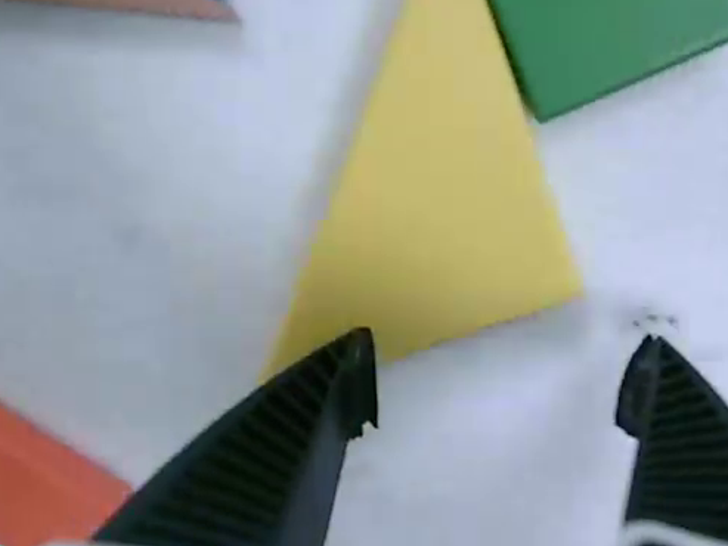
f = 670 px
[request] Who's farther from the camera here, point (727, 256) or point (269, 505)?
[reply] point (727, 256)
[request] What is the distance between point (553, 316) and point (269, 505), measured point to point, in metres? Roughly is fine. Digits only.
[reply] 0.07
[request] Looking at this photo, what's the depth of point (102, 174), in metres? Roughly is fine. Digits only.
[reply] 0.13
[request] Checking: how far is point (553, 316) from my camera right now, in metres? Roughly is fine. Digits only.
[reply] 0.13
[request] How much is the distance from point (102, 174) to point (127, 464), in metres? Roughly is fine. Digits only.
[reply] 0.07
